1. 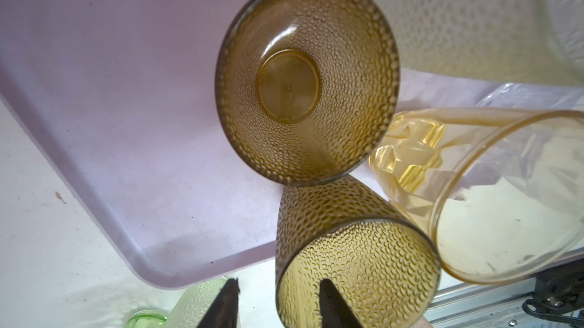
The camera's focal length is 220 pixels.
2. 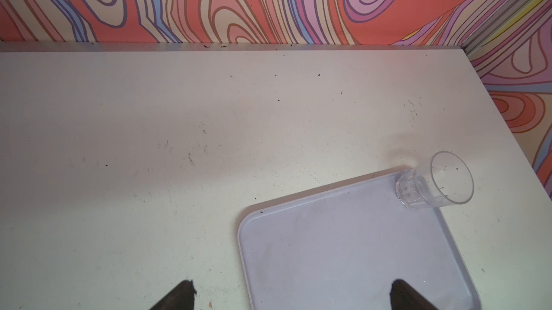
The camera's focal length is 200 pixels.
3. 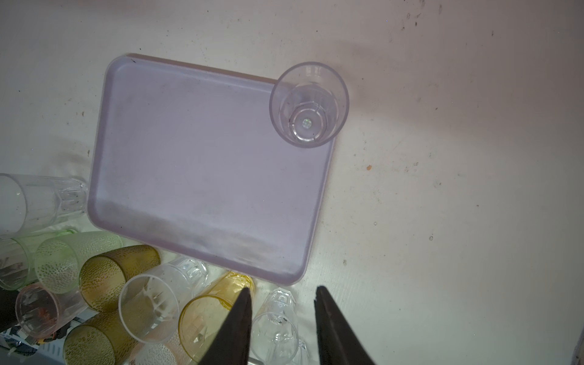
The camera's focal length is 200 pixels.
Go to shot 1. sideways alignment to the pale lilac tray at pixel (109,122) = left 12.0 centimeters
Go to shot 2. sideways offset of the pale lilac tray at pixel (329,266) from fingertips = right 6.2 centimeters
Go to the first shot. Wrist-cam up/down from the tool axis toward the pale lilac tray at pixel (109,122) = up
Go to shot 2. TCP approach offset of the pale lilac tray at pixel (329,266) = 16.5 centimeters
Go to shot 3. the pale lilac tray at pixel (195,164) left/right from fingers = left 13.2 centimeters
